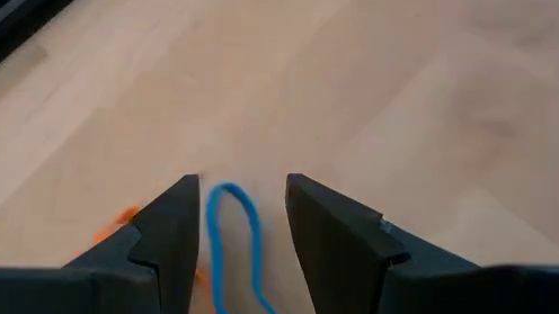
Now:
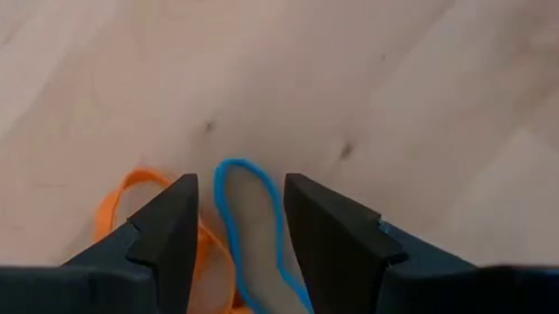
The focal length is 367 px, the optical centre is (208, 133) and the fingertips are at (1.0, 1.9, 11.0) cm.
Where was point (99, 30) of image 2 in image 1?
[122, 92]
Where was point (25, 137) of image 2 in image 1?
[49, 176]
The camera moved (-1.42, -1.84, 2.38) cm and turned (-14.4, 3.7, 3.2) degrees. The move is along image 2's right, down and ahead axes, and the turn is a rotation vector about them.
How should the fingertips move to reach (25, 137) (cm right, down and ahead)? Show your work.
In image 1: (49, 176)
Lens distortion: small
Corrected for the turn = (49, 176) rotated by (14.4, -3.7, -3.2) degrees = (20, 93)
Disparity in y = 93 − 137 = -44 px
Pixels from centre = 93 − 133 = -40 px
Depth = (focal length × move down − pixels from centre × move ahead) / disparity = (367 × (-1.84) − (-40) × 2.38) / (-44) = (-675.28 − (-95.2)) / (-44) = -580.08 / (-44) = 13.2 cm
Right of the camera = (x − centre x) × depth / focal length = (25 − 208) × 13.2 / 367 = -6.6 cm
Down from the camera = (y − centre y) × depth / focal length = (137 − 133) × 13.2 / 367 = 0.1 cm
Offset = (right, down, depth) − fingertips = (-6.6, 0.1, 13.2) − (1.0, 1.9, 11.0) = (-7.6, -1.8, 2.2) cm
Between the fingers? no
